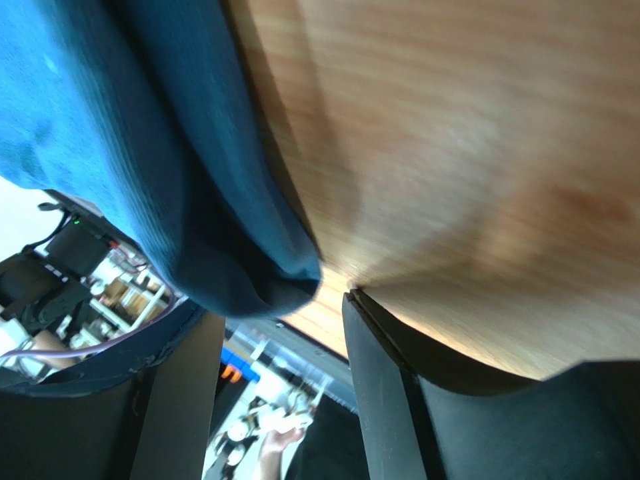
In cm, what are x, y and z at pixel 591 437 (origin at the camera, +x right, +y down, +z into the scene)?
(2.1, 1.5, 3.5)

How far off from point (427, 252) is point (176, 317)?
0.062 meters

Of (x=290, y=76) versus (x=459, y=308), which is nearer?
(x=290, y=76)

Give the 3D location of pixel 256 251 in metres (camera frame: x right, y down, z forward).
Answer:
(-0.017, 0.003, 0.115)

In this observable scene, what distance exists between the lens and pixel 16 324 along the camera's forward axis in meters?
0.432

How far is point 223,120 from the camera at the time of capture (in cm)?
7.8

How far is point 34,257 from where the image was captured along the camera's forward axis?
47.6 cm

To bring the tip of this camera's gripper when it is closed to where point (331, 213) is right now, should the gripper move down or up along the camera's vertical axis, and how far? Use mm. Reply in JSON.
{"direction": "up", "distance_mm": 23}

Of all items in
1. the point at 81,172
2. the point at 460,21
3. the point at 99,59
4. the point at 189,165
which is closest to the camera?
the point at 460,21

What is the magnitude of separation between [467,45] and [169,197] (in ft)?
0.207

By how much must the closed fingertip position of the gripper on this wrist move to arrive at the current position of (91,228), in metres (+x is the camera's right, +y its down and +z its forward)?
(-0.263, -0.031, 0.348)

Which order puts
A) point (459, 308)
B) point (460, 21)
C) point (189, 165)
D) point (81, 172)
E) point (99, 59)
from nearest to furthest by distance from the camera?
point (460, 21)
point (99, 59)
point (189, 165)
point (459, 308)
point (81, 172)

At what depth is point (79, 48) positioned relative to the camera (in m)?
0.064

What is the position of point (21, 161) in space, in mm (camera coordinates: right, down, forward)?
(-121, -32, 164)

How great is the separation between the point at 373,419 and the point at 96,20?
98 millimetres

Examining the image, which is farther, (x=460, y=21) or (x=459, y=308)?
(x=459, y=308)

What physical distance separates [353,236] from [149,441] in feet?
0.213

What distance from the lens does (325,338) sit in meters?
0.292

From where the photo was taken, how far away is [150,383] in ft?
0.224

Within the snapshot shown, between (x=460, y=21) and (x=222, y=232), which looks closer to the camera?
(x=460, y=21)

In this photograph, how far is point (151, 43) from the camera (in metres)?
0.069

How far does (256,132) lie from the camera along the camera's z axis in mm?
85

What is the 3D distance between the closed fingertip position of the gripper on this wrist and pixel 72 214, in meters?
0.467

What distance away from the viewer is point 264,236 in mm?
106

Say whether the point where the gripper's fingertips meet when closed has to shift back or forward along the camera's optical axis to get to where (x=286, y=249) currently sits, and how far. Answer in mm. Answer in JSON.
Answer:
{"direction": "back", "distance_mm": 38}

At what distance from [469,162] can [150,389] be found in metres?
0.060

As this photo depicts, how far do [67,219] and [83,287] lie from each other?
95 millimetres
